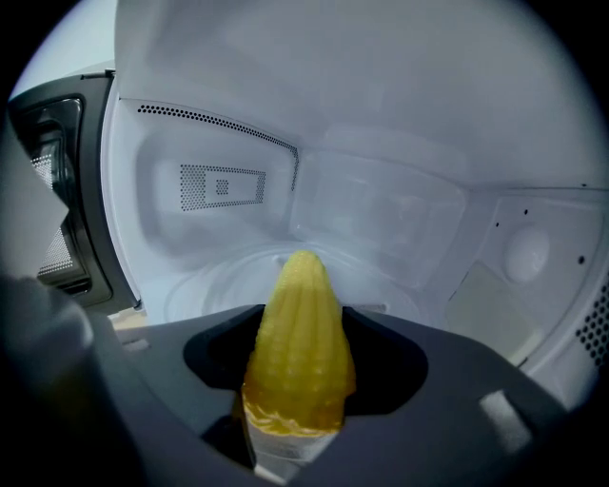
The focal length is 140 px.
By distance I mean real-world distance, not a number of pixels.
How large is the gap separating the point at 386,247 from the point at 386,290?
0.075 m

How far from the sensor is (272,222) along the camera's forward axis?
0.286m

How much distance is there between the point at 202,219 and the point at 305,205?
0.198 meters

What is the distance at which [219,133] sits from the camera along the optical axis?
0.420ft

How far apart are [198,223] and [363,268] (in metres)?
0.258

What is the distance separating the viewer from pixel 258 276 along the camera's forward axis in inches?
6.87

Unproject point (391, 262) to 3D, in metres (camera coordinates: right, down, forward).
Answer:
(0.147, 0.039, 0.222)

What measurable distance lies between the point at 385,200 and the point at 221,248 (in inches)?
10.73

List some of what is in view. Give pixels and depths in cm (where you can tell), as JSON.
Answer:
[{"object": "glass turntable", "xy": [213, 277]}, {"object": "yellow corn cob", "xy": [299, 328], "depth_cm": 7.4}]

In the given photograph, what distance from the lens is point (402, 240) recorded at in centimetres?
21.0

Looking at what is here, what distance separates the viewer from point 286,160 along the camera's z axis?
0.253m

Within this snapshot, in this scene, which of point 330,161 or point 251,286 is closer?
point 251,286

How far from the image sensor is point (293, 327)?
0.243 feet

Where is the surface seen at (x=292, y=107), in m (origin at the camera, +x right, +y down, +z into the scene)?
(-0.017, -0.177, 0.152)

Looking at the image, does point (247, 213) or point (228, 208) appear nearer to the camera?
point (228, 208)

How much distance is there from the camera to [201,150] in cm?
12.9

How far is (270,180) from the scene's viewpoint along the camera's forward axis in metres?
0.257

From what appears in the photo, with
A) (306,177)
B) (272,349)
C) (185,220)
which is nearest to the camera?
(272,349)
